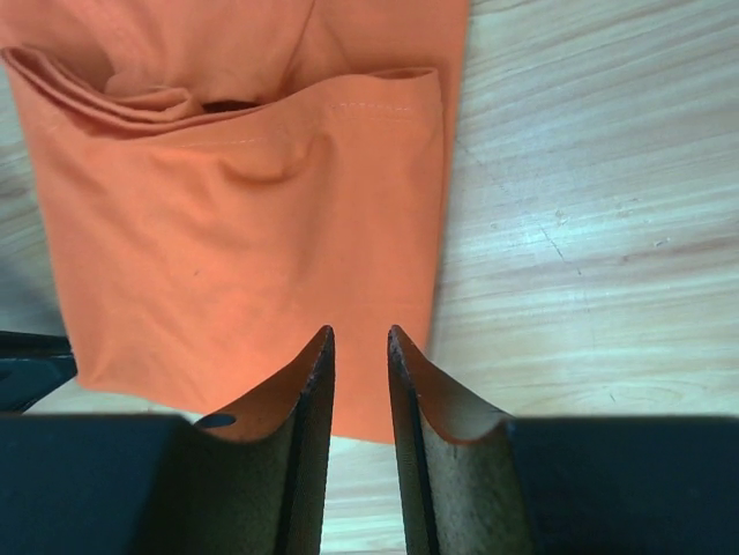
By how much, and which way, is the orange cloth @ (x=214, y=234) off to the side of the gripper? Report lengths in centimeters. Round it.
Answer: left: 7 centimetres
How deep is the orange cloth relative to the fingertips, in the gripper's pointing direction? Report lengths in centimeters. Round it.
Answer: around 7 centimetres
